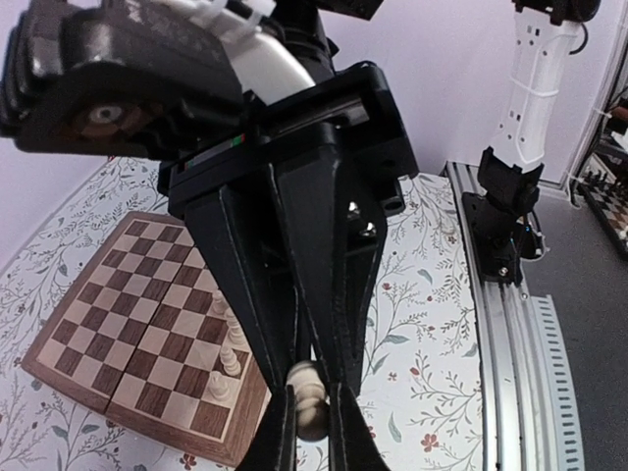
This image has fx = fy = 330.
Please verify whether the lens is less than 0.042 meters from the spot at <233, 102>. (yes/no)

No.

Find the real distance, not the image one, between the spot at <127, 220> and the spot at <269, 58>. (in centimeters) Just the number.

44.9

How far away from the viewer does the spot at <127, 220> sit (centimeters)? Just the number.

45.4

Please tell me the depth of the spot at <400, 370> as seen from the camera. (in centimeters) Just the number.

32.4

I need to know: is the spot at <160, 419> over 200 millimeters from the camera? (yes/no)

Yes.

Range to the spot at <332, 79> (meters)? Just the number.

0.104

